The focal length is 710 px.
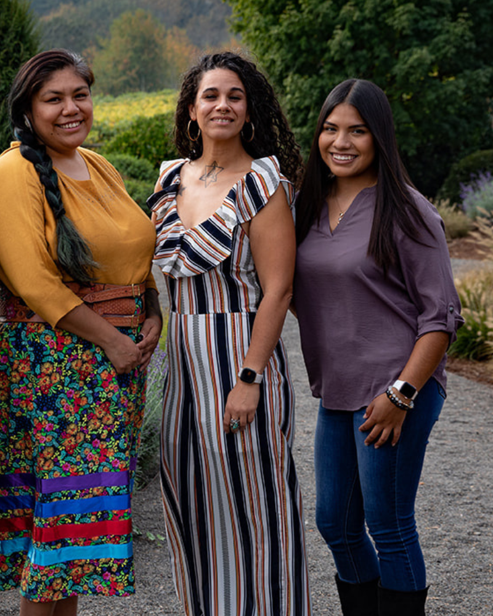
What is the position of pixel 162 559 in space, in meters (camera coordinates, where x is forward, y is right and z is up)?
(3.37, -0.40, -1.19)

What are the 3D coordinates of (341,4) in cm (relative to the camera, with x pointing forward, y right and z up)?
(1798, 240, 767)

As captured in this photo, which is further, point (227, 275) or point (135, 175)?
point (135, 175)

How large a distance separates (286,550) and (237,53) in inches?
69.7

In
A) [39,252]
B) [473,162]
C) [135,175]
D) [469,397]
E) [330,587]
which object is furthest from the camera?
[473,162]

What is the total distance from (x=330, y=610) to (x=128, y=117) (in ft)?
78.2

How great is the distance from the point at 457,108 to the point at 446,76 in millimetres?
1134

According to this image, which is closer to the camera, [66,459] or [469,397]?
[66,459]

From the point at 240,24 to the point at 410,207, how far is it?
20131mm

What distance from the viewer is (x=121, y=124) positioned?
21.7 m

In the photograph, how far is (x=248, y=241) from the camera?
2.42m

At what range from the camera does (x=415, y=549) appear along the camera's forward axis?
7.41 feet

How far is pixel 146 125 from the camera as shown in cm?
1472

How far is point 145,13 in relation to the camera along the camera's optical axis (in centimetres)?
7538

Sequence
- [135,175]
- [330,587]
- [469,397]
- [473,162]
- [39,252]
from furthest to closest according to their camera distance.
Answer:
[473,162]
[135,175]
[469,397]
[330,587]
[39,252]

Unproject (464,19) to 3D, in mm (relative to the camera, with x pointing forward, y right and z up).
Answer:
(18141, 5545, 7349)

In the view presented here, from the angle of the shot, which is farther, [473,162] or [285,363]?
[473,162]

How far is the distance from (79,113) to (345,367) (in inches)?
46.9

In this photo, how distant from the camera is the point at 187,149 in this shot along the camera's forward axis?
9.12ft

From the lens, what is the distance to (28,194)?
7.19ft

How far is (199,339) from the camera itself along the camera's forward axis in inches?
95.7

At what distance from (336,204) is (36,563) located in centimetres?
153

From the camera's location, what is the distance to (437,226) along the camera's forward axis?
2191 millimetres
